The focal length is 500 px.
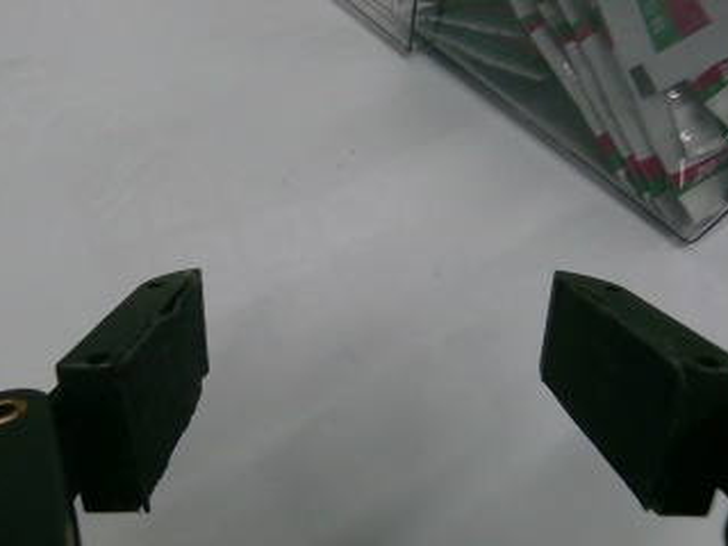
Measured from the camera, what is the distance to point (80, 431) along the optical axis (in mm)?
67

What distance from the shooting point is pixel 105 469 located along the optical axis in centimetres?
7.0

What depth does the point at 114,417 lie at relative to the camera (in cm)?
6.7

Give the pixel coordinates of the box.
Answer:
(681, 224)

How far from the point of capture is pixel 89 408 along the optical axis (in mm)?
66

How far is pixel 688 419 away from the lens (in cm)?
7.2

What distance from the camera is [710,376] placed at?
7.0cm

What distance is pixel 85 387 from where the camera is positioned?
0.214 feet

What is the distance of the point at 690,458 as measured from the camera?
0.074 m
